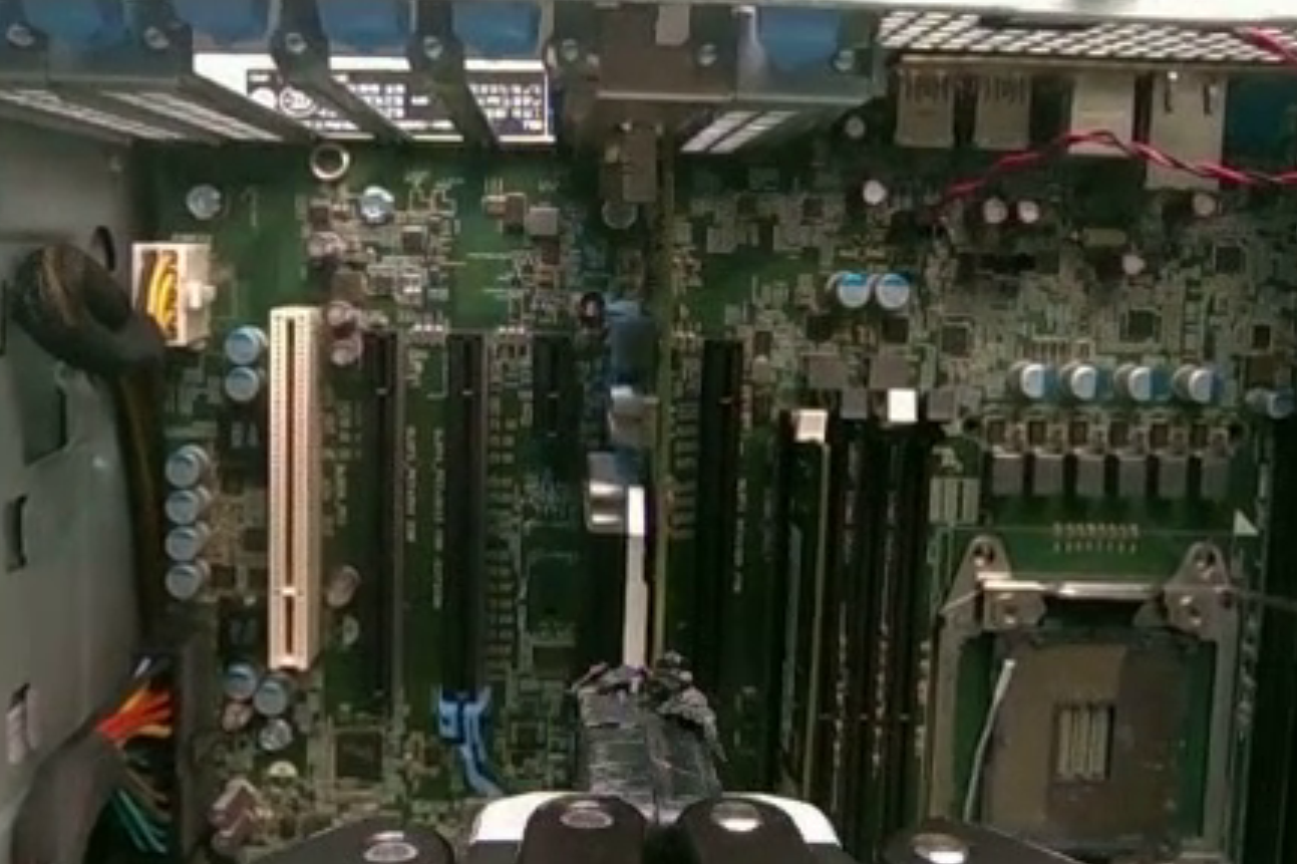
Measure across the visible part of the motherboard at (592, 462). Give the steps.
Real size ≈ 27.4 cm
Opposite edges: (168, 446), (1271, 488)
Apparent size = √((1271 - 168)² + (488 - 446)²) = 1104 px
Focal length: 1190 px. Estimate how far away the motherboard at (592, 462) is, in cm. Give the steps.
Distance from the camera = focal length × real size / apparent size = 1190 × 27.4 / 1104 = 29.5 cm
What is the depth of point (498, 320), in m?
0.289
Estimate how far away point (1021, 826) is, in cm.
29.8
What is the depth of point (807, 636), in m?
0.291
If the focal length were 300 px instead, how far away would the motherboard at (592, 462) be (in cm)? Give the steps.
Distance from the camera = focal length × real size / apparent size = 300 × 27.4 / 1104 = 7.4 cm
